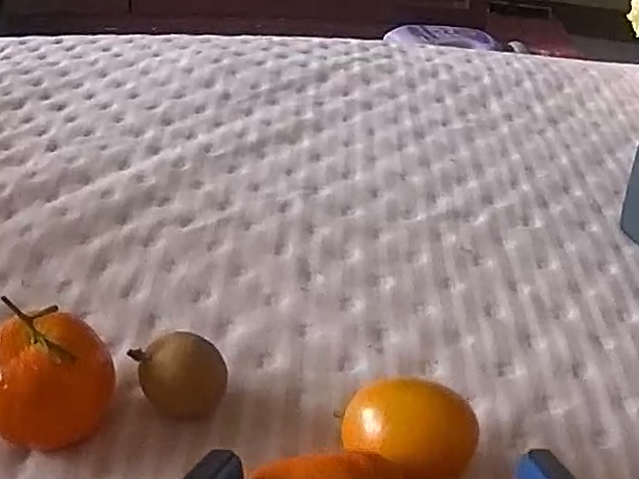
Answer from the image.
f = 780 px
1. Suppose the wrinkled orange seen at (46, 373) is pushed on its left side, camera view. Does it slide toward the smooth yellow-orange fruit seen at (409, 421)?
yes
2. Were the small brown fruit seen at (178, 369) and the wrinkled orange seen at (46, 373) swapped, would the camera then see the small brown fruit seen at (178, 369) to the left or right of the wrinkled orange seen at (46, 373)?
left
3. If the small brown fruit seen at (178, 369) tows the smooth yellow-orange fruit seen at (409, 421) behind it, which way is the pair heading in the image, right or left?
left
